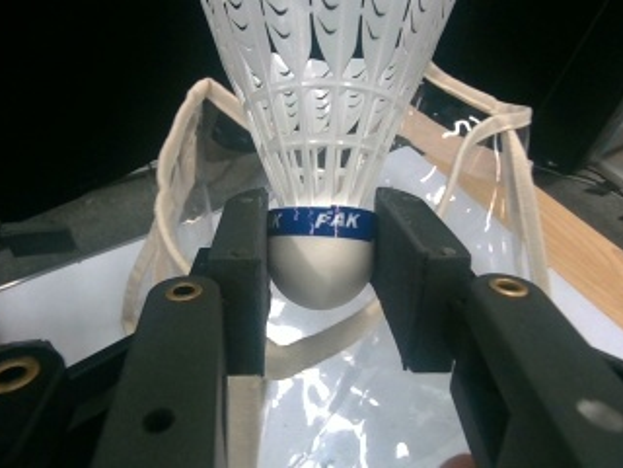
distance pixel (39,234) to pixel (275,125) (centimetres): 22
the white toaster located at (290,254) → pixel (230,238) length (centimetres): White toaster not visible
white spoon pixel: Not in frame
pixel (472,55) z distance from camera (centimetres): 132
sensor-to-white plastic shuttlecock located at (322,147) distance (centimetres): 10
